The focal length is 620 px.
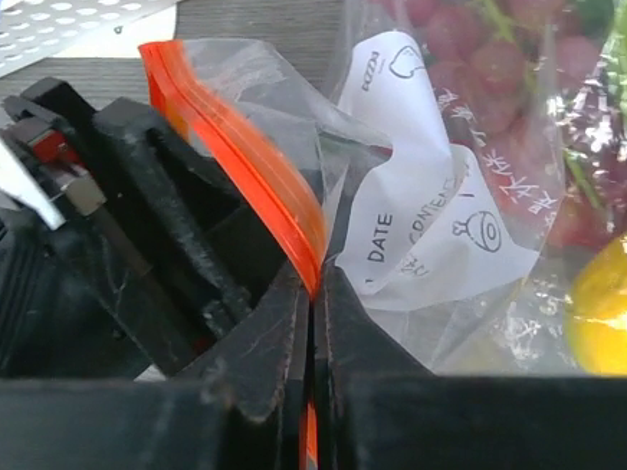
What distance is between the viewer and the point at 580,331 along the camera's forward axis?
0.661 feet

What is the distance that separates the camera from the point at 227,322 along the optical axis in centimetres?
16.5

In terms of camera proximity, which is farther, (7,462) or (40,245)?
(40,245)

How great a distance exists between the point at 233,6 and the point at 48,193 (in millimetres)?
194

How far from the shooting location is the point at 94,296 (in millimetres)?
164

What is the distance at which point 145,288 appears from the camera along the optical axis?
0.518 ft

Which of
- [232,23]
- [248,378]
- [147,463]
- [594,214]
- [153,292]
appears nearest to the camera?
[147,463]

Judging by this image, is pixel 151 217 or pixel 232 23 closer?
pixel 151 217

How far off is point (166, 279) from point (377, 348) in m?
0.09

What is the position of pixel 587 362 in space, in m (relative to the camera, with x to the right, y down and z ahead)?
(0.090, 0.042, 0.203)

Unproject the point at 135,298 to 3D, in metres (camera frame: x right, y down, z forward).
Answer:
(-0.044, 0.016, 0.156)

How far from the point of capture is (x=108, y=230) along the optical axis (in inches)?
6.07

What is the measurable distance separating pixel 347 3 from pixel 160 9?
107mm

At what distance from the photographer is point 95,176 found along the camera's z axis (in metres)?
0.16

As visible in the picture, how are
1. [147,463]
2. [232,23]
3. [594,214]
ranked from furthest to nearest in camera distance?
[232,23] > [594,214] > [147,463]

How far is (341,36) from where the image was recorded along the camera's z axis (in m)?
0.28

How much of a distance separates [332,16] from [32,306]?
0.633 ft

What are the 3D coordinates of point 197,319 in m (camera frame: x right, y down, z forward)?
(-0.031, 0.022, 0.167)

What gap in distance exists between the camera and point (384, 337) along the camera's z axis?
0.10 meters

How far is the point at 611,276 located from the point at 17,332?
17.4 cm

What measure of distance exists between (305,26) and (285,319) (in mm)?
220

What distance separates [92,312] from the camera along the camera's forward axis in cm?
16.6

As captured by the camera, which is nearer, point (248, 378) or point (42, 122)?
point (248, 378)
